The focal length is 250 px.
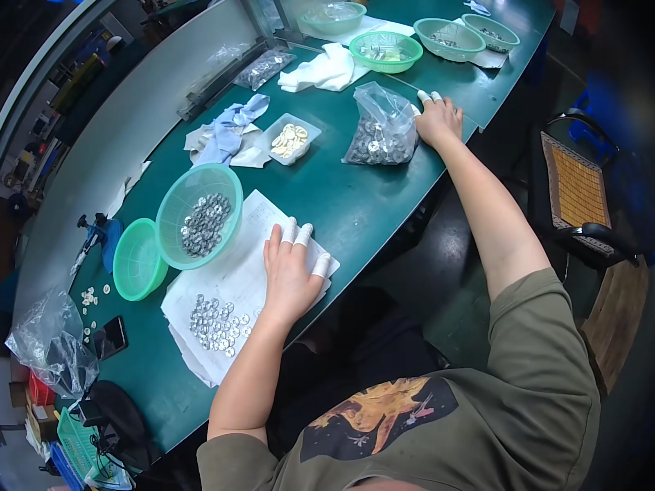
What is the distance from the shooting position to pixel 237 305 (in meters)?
0.382

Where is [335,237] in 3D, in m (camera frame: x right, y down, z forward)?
(0.013, -0.012, 0.388)

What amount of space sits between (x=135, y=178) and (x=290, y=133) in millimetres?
458

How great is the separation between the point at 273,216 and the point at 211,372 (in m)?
0.290

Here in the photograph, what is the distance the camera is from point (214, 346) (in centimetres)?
36.9

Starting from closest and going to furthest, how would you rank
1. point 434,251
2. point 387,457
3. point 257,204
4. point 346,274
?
1. point 387,457
2. point 346,274
3. point 257,204
4. point 434,251

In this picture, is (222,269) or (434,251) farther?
(434,251)

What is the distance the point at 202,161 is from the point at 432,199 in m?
0.773

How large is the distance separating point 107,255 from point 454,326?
1284 mm

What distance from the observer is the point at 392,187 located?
0.396 m

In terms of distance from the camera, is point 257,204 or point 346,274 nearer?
point 346,274

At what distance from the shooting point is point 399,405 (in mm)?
255

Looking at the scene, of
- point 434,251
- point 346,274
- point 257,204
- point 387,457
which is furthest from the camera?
point 434,251

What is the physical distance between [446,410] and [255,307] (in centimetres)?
30.5

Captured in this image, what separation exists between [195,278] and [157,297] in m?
0.106

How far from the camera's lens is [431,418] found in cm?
20.3

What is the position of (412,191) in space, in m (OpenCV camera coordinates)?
(0.140, -0.087, 0.392)

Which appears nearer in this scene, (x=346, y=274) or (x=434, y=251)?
(x=346, y=274)

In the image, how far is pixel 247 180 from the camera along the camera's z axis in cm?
44.5

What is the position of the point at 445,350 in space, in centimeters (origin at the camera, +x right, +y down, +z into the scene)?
(52.6, 45.5, 95.6)

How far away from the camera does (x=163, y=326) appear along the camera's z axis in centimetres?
39.4

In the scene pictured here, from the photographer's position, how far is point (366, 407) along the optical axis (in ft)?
0.957

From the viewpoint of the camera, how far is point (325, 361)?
0.647 m
